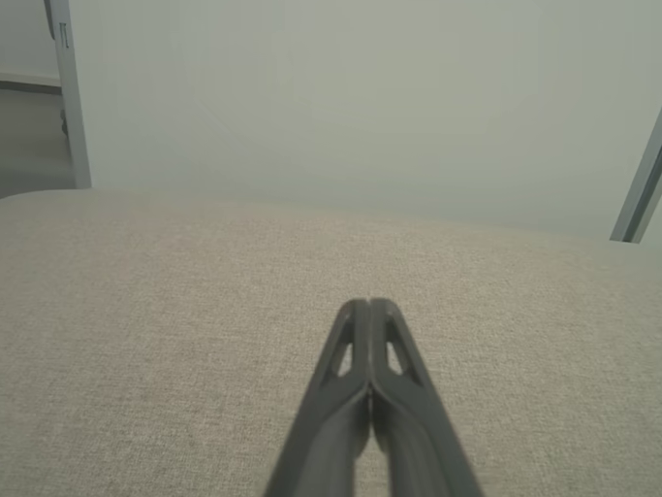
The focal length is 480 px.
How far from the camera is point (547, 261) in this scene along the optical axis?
45.2 cm

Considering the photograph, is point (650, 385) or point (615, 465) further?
point (650, 385)

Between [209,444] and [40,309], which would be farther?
[40,309]

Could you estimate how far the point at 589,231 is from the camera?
856 millimetres

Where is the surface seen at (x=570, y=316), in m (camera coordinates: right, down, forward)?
(0.193, 0.054, 0.361)

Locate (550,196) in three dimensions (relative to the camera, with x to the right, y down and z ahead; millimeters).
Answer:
(401, -95, 834)

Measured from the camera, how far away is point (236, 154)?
82.7 cm

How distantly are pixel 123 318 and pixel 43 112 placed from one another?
2691 millimetres

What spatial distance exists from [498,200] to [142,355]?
0.70m

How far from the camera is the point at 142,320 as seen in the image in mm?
326

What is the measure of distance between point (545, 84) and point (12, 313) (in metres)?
0.77

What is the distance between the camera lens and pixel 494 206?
845mm

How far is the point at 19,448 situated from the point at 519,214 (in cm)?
80.7

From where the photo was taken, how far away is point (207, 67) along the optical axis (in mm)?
770

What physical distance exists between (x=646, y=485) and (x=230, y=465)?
0.726ft

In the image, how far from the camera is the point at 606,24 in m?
0.71

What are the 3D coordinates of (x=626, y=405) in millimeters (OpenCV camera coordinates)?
(189, 100, 278)

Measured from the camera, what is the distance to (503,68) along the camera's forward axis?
2.457 feet

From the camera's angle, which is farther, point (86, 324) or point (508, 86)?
point (508, 86)

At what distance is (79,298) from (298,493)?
33.3 centimetres

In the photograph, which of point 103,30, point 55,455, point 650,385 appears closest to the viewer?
point 55,455

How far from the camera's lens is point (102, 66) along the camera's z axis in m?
0.78

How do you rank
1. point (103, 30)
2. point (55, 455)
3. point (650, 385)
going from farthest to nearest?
1. point (103, 30)
2. point (650, 385)
3. point (55, 455)
